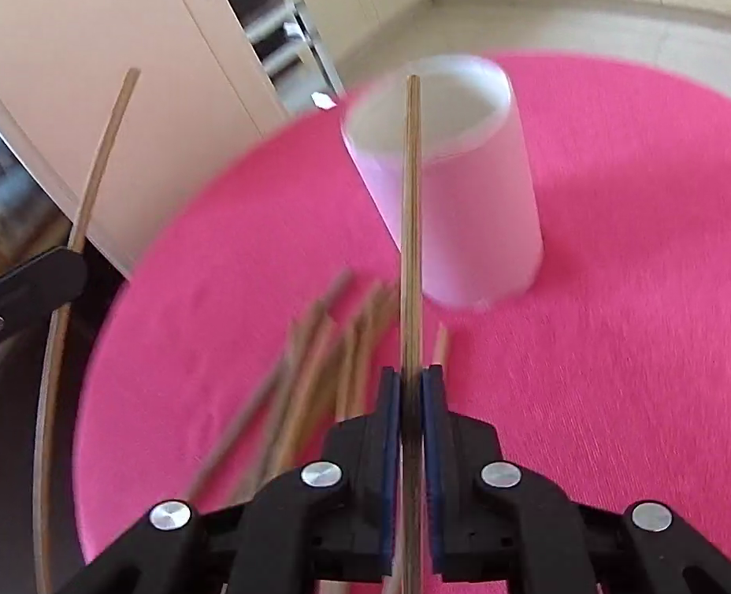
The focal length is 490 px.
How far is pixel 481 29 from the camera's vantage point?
6.267ft

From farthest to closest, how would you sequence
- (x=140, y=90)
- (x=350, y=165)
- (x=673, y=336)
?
(x=140, y=90), (x=350, y=165), (x=673, y=336)

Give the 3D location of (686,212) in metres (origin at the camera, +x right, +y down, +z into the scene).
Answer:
(0.189, -0.048, 0.241)

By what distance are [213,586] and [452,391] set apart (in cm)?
18.4

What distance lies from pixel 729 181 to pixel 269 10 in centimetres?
95.3

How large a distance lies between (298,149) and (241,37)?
0.689ft

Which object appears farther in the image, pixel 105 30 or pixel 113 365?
pixel 105 30

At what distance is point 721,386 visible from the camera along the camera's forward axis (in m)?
0.18

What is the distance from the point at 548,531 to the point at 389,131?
7.50 inches

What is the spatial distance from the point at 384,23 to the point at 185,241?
211.7 cm

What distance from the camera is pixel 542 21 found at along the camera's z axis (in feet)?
5.85

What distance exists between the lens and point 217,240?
15.41 inches

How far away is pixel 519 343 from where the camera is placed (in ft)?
0.79

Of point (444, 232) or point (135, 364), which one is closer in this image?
point (444, 232)

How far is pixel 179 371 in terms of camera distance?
32.0 centimetres

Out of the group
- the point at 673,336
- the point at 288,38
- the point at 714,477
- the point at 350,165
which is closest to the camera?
the point at 714,477

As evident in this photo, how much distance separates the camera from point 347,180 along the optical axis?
1.226 ft

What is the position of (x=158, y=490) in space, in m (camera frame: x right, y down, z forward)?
(-0.130, 0.121, 0.267)

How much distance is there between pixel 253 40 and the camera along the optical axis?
0.89m

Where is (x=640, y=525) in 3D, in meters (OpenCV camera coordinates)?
(0.043, 0.038, 0.063)

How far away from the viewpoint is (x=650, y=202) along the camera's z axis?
0.839 feet

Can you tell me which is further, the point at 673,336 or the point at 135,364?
the point at 135,364

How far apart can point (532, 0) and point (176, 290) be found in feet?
7.41
